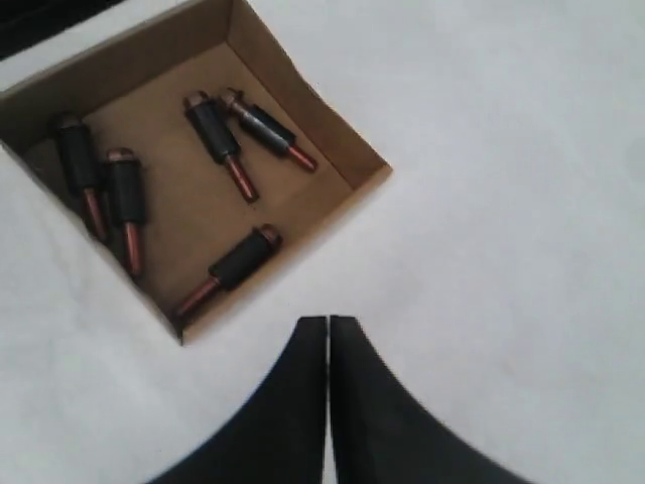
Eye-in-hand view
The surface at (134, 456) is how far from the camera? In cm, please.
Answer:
25.4 centimetres.
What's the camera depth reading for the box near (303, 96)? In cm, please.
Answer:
29.1 centimetres.
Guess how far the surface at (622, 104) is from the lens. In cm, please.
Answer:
41.6 centimetres.
